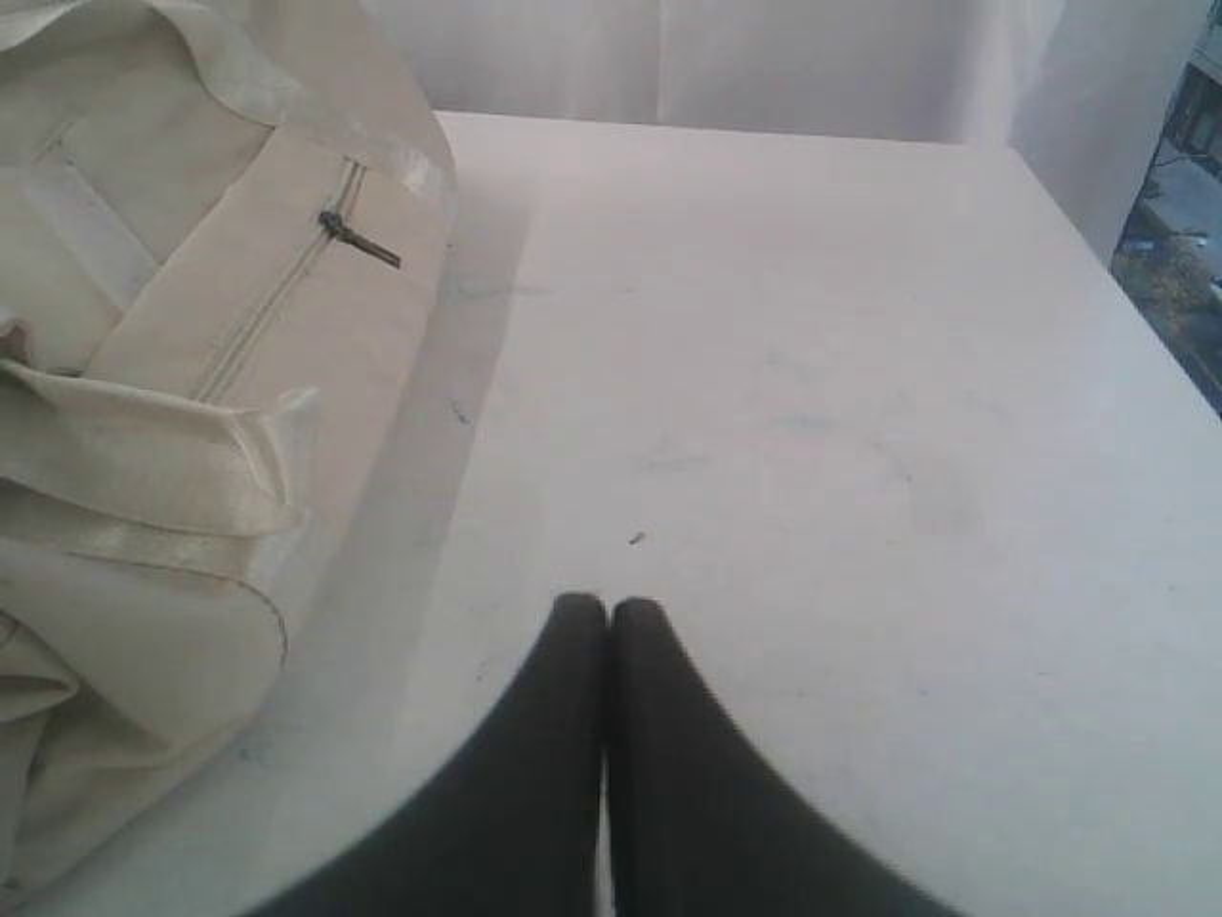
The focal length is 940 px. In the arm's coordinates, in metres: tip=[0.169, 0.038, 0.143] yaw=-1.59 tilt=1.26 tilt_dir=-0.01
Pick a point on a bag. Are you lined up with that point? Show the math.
Bag: at (226, 170)
Spot straight below the gripper: below the image
Error right in the image ≈ -0.150 m
Error up in the image ≈ 0.284 m
Image right, in the arm's axes = (cos(yaw), sin(yaw)) = (cos(-1.59), sin(-1.59)) = (-0.019, -1.000)
Image up, in the arm's axes = (-sin(yaw), cos(yaw)) = (1.000, -0.019)
Move = error right × image right + error up × image up = -0.150 × (-0.019, -1.000) + 0.284 × (1.000, -0.019) = (0.287, 0.145) m
New position = tip + move = (0.169, 0.038) + (0.287, 0.145) = (0.456, 0.183) m
Distance to move = √(0.287² + 0.145²) = 0.322 m
Lined up (within 0.02 m)? 0.322 ≥ 0.02, so no
